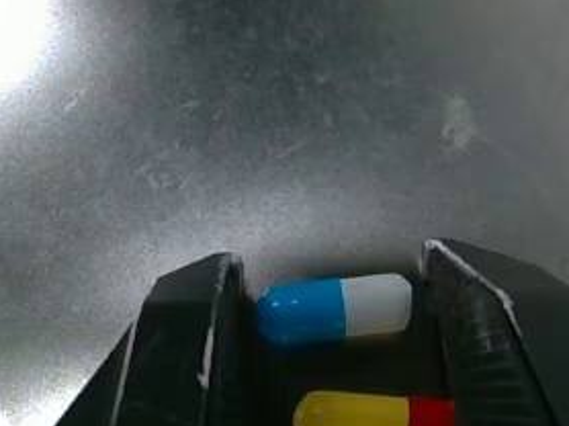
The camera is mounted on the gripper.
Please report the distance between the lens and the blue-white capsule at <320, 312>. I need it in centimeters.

10.2

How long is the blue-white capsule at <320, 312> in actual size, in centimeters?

2.0

